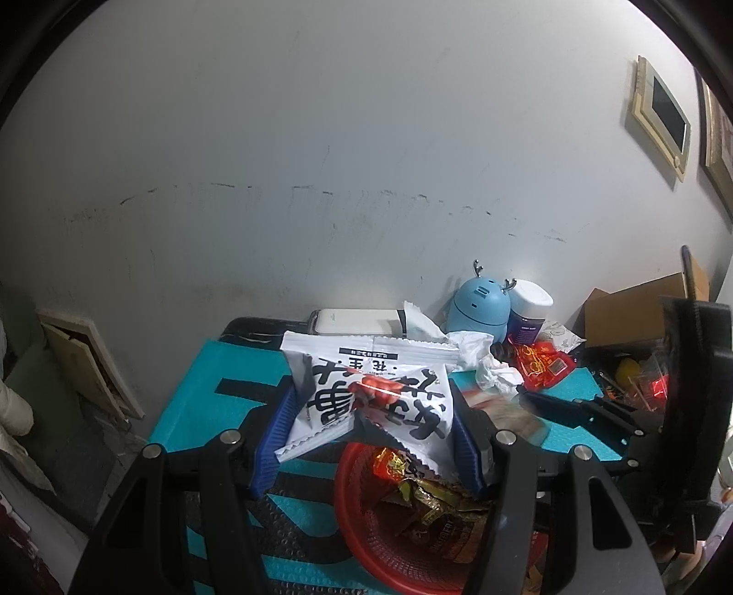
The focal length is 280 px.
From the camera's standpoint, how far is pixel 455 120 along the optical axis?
27.2 centimetres

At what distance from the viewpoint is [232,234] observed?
0.348m

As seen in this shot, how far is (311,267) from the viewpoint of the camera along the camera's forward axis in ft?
1.242

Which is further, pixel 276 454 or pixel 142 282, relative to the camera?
pixel 142 282

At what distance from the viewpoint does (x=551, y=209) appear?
1.073ft

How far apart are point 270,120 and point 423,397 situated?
1.122 ft

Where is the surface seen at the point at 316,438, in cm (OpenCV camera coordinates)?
(-1.6, 4.3, 8.5)

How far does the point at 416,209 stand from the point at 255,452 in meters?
0.330

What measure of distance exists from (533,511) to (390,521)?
18.7cm

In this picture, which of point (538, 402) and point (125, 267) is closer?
point (538, 402)

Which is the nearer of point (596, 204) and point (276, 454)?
point (276, 454)

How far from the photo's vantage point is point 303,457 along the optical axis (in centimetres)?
23.0

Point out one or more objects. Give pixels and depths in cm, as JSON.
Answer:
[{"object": "red basket", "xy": [353, 512], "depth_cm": 15.1}, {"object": "wrappers", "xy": [434, 507], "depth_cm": 14.2}]

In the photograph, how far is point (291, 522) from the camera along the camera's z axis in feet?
0.572

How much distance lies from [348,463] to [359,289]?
260 mm

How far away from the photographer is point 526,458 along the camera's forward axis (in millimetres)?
62

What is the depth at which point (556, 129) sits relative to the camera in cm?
26.0

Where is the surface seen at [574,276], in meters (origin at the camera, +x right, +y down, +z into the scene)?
(0.362, -0.057, 0.385)
